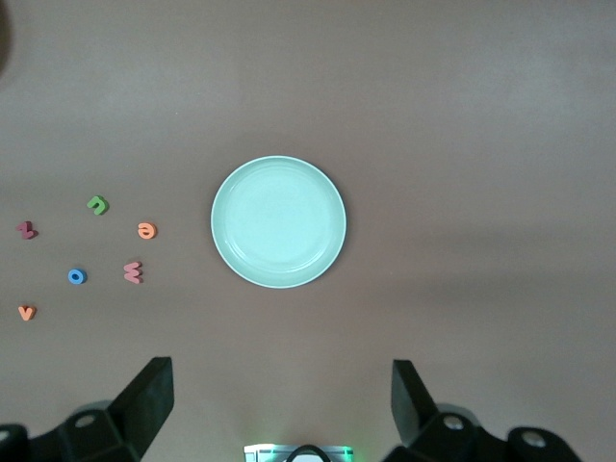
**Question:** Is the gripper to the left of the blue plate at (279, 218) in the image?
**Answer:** Nope

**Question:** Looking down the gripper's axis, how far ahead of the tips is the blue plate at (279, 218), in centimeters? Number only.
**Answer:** 41

